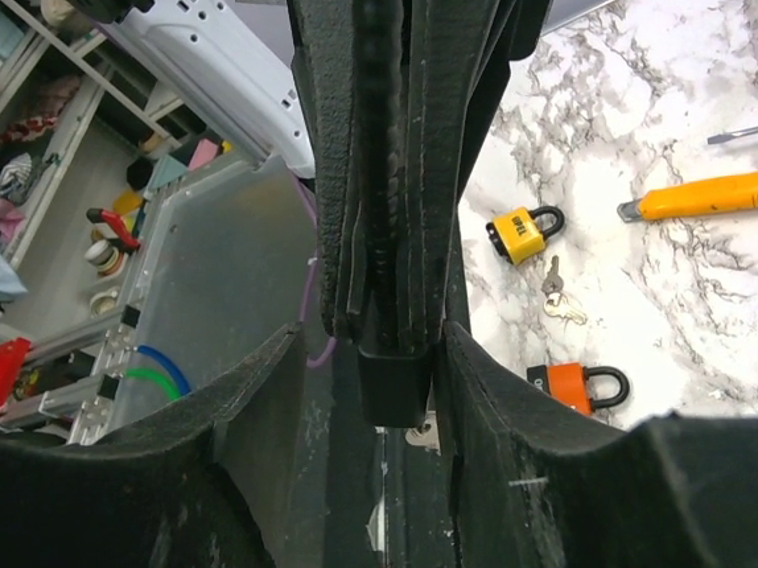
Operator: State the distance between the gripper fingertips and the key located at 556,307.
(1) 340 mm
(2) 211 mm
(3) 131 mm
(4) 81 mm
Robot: 1
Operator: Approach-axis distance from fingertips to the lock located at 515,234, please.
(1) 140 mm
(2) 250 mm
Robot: 2
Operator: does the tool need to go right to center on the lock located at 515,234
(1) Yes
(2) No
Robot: 1
